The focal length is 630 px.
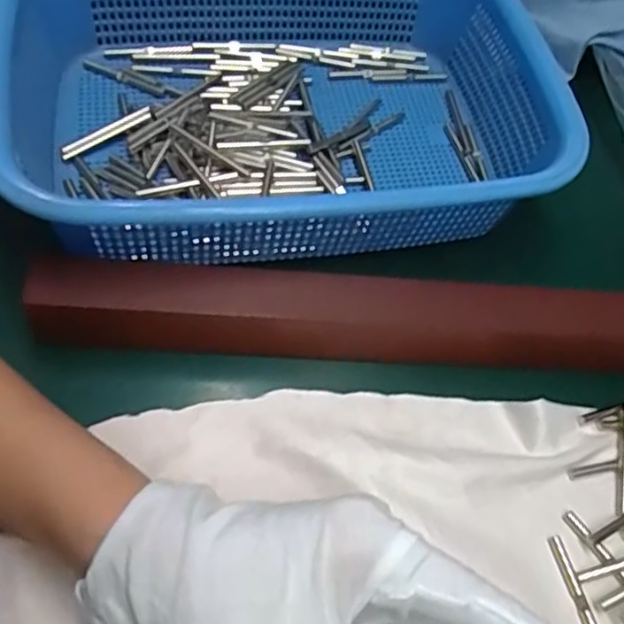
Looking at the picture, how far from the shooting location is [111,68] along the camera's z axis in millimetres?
382

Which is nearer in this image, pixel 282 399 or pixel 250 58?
pixel 282 399

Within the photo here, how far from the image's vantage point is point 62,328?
281 millimetres

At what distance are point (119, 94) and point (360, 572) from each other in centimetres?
31.2

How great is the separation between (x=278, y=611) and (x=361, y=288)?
5.60 inches

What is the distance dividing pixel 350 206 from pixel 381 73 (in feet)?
0.605

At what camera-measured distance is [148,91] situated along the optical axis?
1.244 feet

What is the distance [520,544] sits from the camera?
278mm

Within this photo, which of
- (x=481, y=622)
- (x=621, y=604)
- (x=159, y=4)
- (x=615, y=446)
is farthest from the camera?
(x=159, y=4)

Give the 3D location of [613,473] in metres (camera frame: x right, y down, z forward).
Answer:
(0.143, 0.077, 0.296)

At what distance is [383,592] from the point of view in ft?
0.608

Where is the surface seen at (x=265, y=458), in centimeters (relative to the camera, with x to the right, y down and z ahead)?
(-2.0, 6.4, 28.2)

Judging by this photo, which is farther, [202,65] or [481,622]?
[202,65]

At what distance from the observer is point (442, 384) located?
12.77 inches

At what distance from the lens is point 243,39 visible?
16.07 inches

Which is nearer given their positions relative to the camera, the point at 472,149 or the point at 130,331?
the point at 130,331

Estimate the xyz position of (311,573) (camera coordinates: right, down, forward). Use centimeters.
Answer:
(0.0, 7.6, 18.8)

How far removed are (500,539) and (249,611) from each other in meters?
0.136

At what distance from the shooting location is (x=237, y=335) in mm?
294

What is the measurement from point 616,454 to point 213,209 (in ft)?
0.726

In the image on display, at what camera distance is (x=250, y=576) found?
7.50 inches

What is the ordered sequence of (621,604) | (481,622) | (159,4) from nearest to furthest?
(481,622)
(621,604)
(159,4)

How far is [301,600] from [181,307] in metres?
0.134
